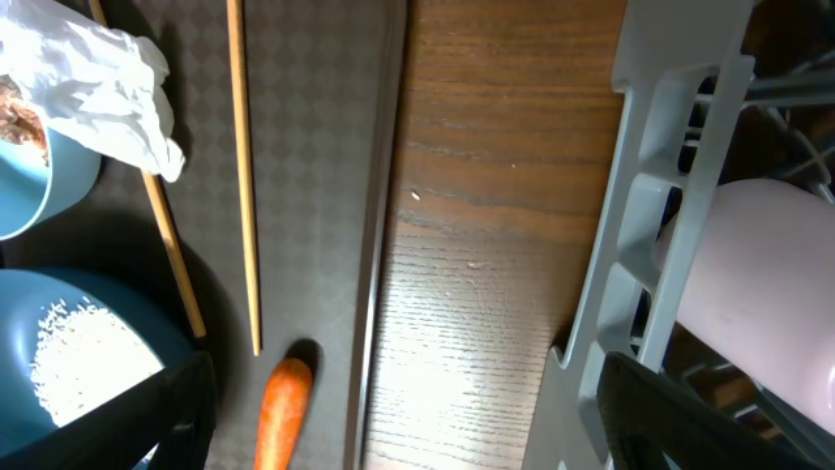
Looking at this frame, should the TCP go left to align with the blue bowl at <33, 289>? yep
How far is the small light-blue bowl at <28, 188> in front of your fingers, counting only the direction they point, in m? 0.202
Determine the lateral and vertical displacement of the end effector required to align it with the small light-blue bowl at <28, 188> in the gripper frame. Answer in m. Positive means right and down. -0.267, 0.021
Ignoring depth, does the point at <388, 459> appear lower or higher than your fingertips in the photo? lower
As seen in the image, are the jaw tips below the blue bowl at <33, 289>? yep
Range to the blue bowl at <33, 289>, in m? 0.292
